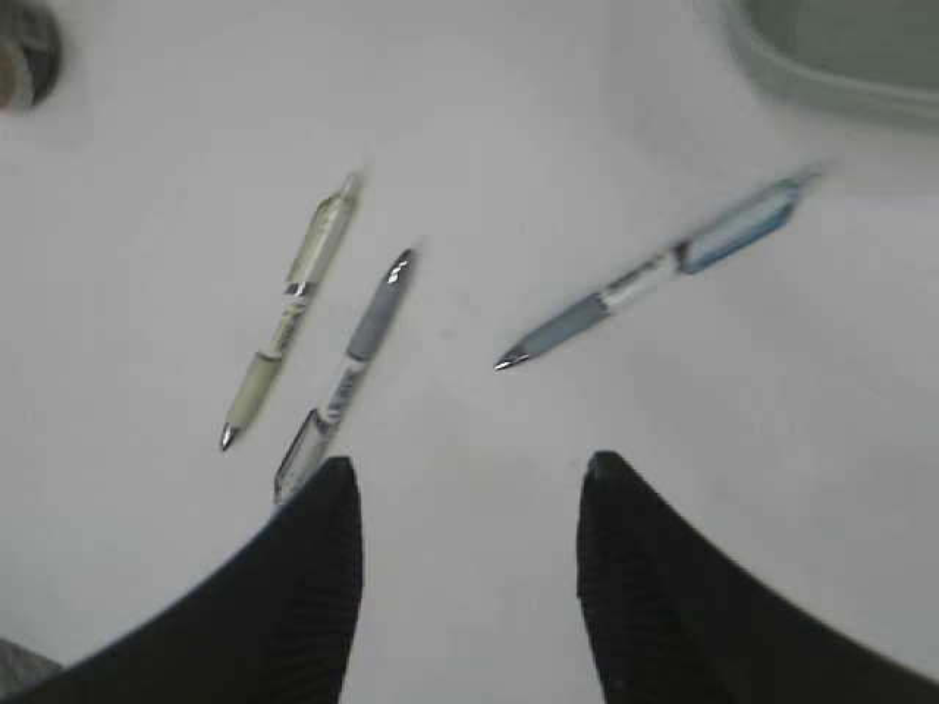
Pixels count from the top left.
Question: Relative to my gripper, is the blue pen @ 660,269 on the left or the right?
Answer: Right

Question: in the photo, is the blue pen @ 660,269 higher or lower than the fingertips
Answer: Higher

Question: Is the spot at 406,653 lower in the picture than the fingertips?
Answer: Yes

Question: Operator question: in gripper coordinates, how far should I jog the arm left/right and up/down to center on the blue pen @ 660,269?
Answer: Right by 8.3 cm; down by 2.8 cm

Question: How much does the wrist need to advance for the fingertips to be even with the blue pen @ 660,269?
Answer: 17.5 cm

